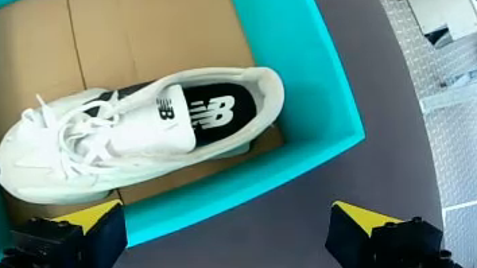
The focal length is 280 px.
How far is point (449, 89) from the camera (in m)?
1.20
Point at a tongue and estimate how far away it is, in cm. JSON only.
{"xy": [156, 128], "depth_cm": 21.1}
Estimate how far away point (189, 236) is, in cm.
30.1
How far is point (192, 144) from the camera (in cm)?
21.3
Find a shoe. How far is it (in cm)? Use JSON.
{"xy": [96, 142], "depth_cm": 20.7}
